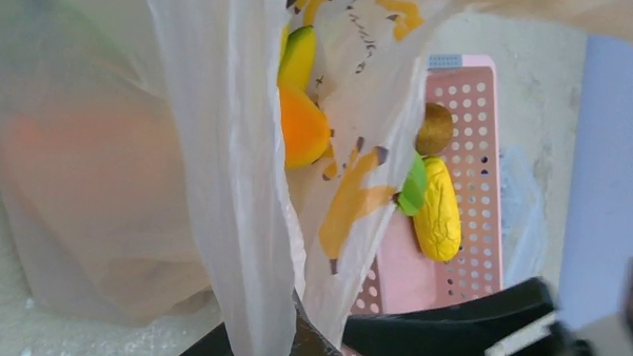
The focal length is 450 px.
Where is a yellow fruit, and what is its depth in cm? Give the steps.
Pixel: (436, 218)
Endpoints: (426, 158), (443, 261)
Size in pixels = √((443 − 426)² + (261 − 158)²) = 104 px
True size ≈ 11.7 cm
Distance from the camera = focal length × true size ÷ size in pixels = 450 × 11.7 ÷ 104 = 50.6 cm
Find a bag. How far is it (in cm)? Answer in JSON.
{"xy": [93, 62], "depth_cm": 25.7}
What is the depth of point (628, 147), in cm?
80.4
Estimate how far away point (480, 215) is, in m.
0.50
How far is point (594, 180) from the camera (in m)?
0.84
